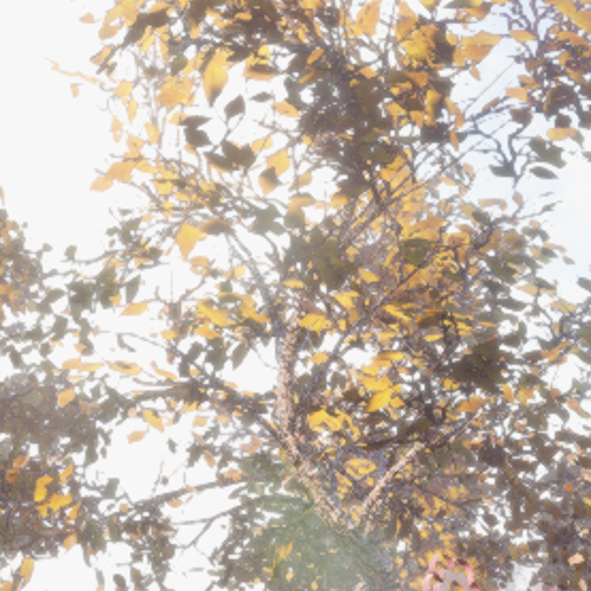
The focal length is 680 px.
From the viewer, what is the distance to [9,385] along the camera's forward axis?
4666 centimetres

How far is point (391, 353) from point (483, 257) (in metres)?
4.32

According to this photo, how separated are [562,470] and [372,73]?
23.8 metres

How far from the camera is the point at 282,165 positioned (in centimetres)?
2209

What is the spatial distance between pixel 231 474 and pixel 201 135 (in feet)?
31.1

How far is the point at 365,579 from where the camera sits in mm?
24977

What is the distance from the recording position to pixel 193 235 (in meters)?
22.1

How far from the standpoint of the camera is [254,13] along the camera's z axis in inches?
710

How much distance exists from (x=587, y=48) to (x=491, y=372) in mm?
8749

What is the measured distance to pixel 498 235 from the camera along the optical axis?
923 inches

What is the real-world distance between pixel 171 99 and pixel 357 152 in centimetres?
546

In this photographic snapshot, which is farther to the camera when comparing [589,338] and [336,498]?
[336,498]

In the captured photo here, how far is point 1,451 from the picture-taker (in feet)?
140

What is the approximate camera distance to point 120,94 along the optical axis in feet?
77.2

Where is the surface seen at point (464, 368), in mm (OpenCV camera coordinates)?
(5068, 2385, 22274)

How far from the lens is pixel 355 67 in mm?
17882

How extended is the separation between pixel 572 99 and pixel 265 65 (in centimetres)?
841

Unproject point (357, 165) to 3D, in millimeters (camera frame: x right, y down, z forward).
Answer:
(1724, -3935, 22476)

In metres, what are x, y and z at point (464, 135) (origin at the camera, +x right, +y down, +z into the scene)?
(4.59, -4.43, 21.18)
